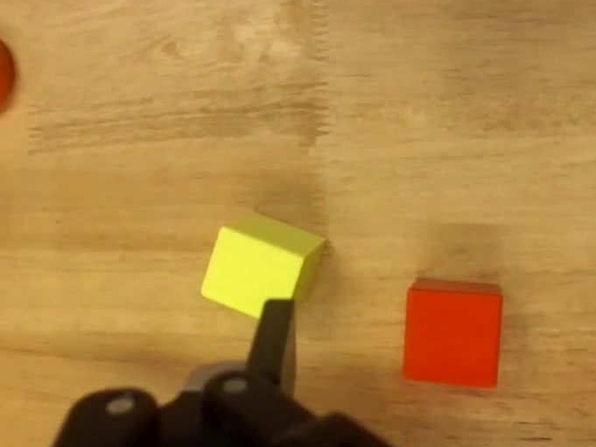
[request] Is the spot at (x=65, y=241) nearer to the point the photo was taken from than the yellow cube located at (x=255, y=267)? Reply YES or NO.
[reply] NO
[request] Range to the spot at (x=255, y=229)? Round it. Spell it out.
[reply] ten inches
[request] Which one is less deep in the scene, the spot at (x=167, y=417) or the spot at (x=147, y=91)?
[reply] the spot at (x=167, y=417)
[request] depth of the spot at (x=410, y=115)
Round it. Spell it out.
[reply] ten inches
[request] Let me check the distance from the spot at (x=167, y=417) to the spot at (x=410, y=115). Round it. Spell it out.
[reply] seven inches
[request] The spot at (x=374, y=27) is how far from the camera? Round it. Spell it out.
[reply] ten inches
